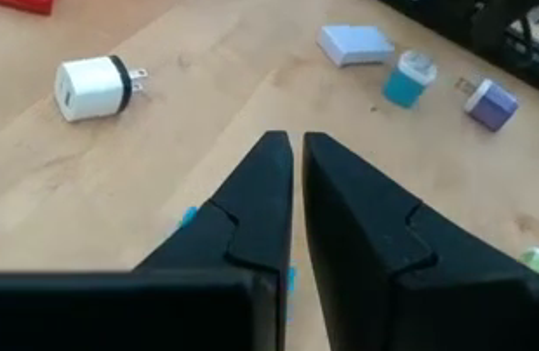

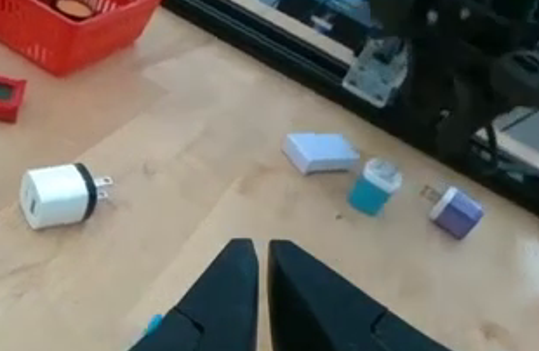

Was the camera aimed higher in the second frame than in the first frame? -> Yes.
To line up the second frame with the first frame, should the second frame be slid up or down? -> Up.
